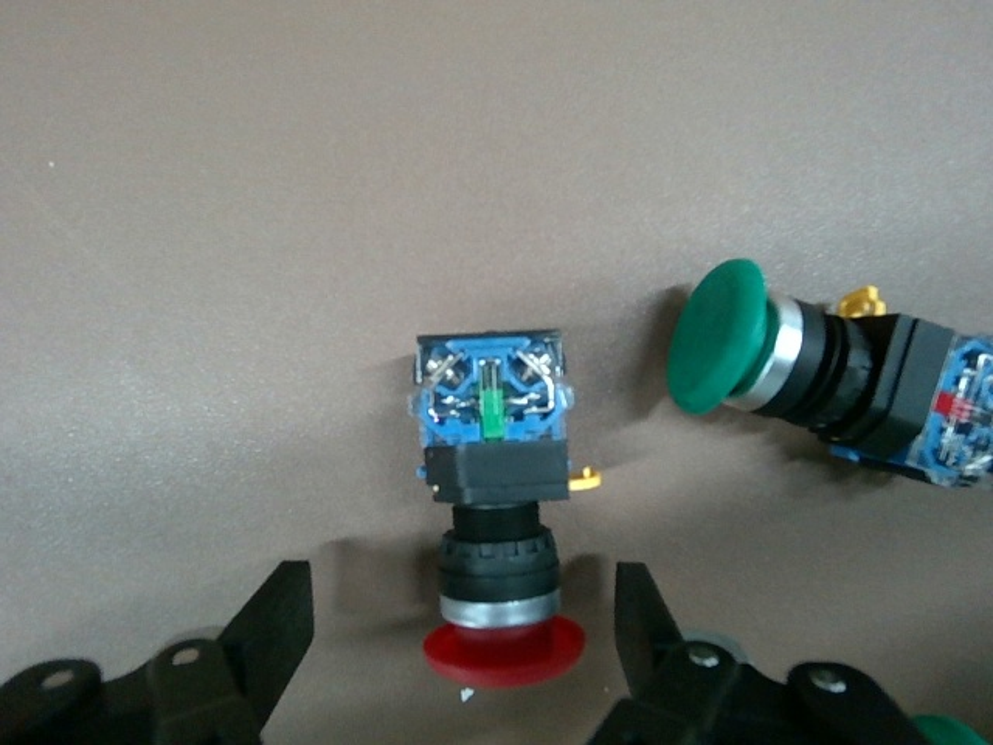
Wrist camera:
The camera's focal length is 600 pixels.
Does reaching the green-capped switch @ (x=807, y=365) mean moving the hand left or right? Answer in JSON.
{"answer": "right"}

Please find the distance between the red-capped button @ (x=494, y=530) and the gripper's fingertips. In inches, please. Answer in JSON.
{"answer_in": 1.6}

